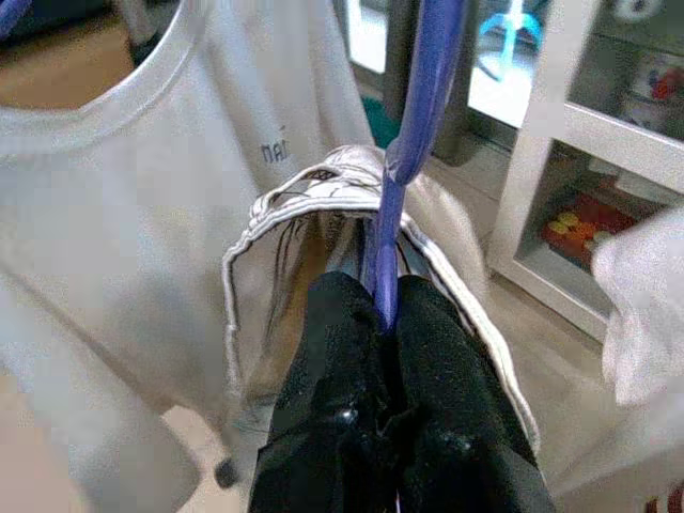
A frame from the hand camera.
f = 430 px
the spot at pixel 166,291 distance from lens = 31.4 centimetres
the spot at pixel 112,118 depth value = 27.1 centimetres
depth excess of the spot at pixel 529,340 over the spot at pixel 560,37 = 30.3 centimetres
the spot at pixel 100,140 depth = 27.0 centimetres
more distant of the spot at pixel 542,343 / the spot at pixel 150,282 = the spot at pixel 542,343
